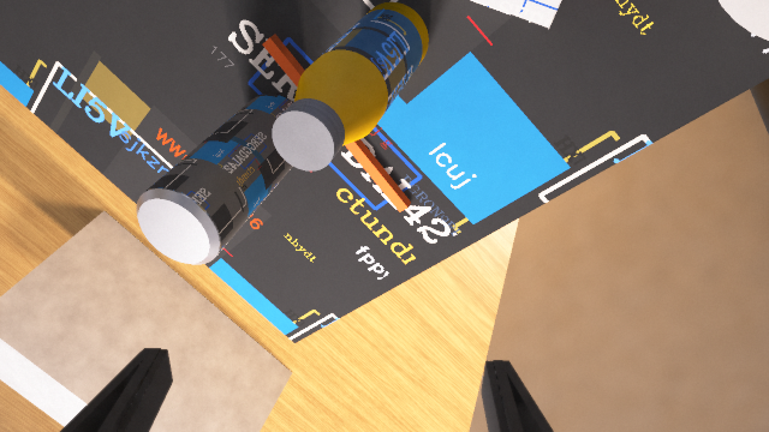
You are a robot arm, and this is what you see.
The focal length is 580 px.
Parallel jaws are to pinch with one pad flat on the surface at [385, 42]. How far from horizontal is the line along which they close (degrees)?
0 deg

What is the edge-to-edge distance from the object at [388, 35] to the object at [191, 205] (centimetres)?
7 centimetres

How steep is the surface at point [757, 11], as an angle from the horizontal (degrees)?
0 deg

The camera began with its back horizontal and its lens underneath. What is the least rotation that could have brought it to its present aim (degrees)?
40 deg

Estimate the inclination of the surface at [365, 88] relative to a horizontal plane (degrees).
73 deg

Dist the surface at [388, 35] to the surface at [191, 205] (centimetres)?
14 centimetres

